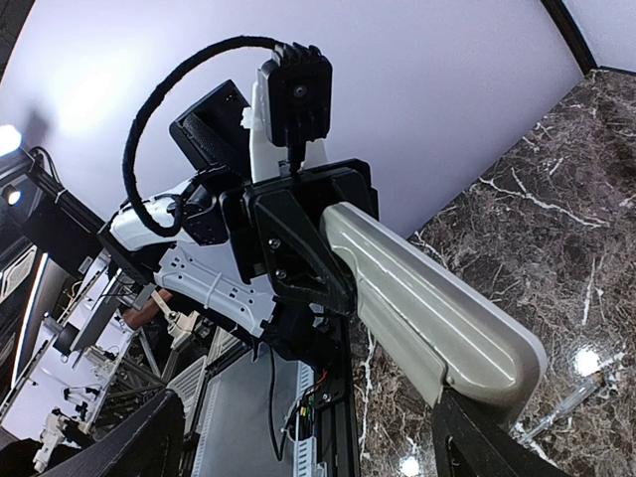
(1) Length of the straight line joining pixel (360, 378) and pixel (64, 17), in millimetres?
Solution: 865 millimetres.
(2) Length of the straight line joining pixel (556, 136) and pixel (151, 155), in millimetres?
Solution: 747 millimetres.
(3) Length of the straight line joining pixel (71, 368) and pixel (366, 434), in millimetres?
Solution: 3423 millimetres.
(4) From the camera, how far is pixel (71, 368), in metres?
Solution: 2.622 metres.
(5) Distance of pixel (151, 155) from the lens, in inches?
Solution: 24.0 inches.
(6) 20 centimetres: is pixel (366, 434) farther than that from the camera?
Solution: Yes.
